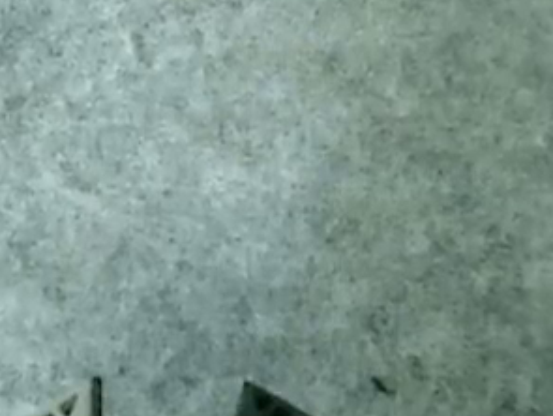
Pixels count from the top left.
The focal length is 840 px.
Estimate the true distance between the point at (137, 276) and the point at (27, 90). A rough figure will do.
4 cm

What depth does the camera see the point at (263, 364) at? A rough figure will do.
15 cm

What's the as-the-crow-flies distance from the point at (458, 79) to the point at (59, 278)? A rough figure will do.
8 cm

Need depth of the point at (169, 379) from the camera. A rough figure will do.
15 cm

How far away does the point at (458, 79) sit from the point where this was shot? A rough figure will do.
16 cm

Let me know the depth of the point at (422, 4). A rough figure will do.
16 cm

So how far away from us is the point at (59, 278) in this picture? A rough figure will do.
15 cm

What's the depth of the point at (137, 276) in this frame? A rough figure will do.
15 cm

